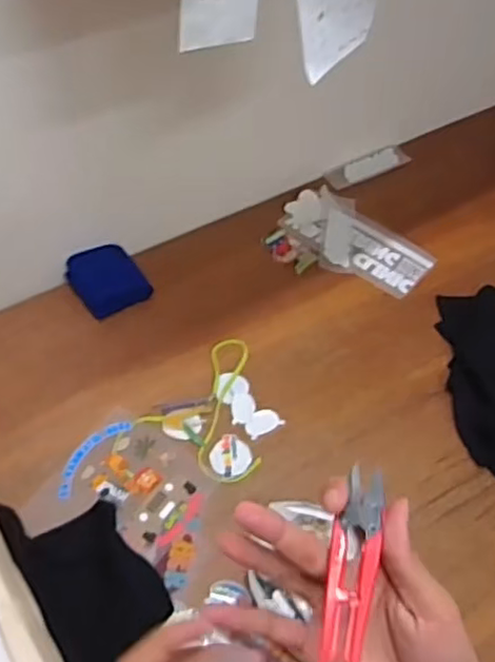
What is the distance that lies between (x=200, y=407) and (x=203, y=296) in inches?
8.68

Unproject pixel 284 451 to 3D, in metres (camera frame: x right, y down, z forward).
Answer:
(0.054, 0.175, 0.970)

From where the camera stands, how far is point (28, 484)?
35.73 inches

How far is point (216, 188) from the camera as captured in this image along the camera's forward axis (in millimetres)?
1288

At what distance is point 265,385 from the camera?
103.6 centimetres

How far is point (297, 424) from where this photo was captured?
3.275 ft

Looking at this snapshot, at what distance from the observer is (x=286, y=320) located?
1.121 metres

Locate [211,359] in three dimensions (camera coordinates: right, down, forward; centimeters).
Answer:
(-5.7, 4.6, 105.7)

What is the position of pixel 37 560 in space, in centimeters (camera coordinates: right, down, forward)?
(-24.6, 26.8, 78.5)

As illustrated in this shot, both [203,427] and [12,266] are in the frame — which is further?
[12,266]

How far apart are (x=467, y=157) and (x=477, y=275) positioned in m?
0.390

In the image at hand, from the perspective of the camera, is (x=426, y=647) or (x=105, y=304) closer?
(x=426, y=647)

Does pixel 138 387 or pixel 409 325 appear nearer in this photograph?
pixel 138 387

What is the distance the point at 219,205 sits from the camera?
1.306 meters

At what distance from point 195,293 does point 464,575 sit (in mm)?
603

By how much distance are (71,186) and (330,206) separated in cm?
49.6

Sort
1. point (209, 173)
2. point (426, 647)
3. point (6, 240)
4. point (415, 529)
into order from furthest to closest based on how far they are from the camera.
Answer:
1. point (209, 173)
2. point (6, 240)
3. point (415, 529)
4. point (426, 647)

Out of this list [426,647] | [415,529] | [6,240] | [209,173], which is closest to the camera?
[426,647]

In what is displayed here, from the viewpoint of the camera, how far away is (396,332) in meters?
1.126

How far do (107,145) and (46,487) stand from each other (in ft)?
1.814

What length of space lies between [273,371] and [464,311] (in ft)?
1.188

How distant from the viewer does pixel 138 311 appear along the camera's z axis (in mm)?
1111

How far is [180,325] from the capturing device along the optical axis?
1.096 m
